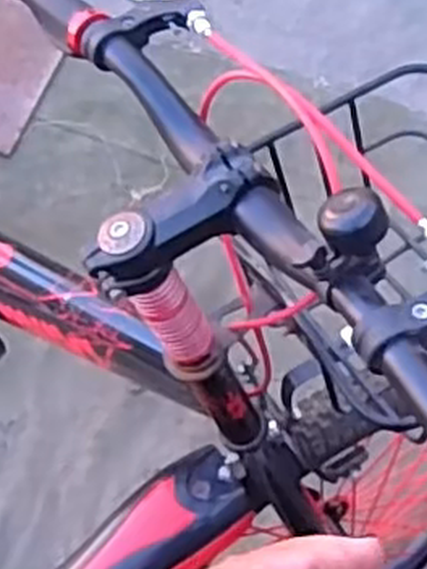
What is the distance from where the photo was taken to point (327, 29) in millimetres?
1406

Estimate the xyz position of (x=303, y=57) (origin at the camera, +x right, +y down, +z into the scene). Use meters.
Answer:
(0.139, -0.352, 1.404)

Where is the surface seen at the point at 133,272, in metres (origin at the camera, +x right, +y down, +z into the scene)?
(-0.045, -0.008, 0.531)

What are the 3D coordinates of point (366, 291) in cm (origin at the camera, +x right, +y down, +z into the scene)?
(7.6, 0.3, 45.9)

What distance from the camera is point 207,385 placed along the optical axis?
26.27 inches

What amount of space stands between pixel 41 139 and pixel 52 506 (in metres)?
0.528

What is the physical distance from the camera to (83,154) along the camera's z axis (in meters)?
1.389

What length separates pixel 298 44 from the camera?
1.408 m

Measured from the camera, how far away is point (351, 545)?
256 millimetres

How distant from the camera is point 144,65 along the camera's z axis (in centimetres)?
59.2

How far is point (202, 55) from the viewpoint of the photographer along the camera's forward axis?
138.5cm

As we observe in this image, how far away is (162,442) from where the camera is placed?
4.319 feet

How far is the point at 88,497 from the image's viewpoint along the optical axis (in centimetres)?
130.0
